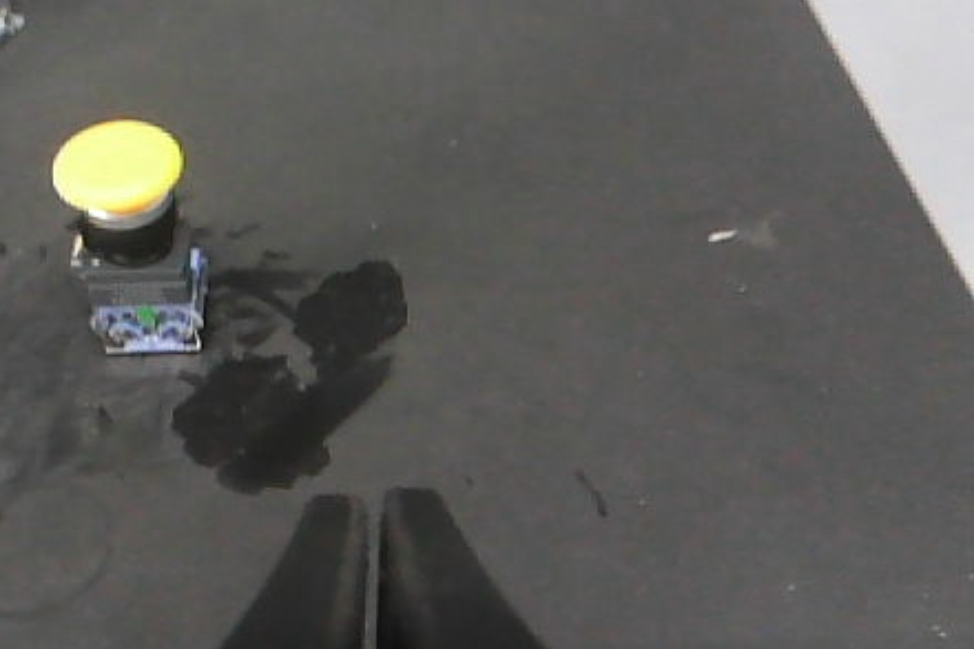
Side offset from my fingertips to the yellow button (mm)? A rough figure will do.
Answer: 73 millimeters to the left.
Still short of the yellow button after the jaws advance 95 millimeters straight ahead?
Answer: Yes.
